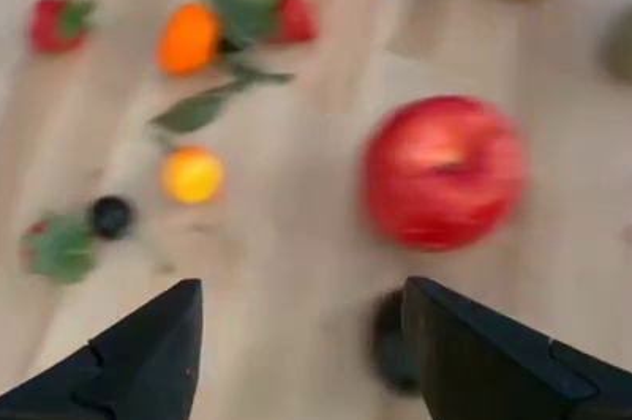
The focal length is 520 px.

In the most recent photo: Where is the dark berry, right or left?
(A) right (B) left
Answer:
(B) left
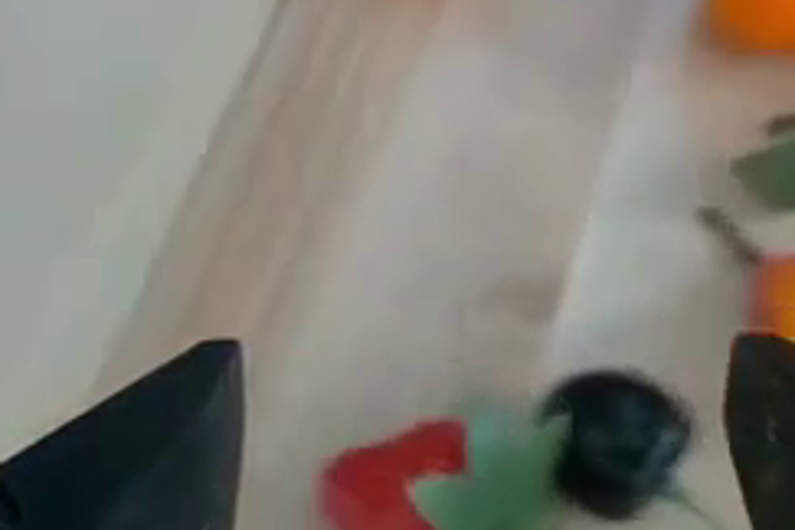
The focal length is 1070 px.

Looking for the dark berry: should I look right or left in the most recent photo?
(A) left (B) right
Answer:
(B) right
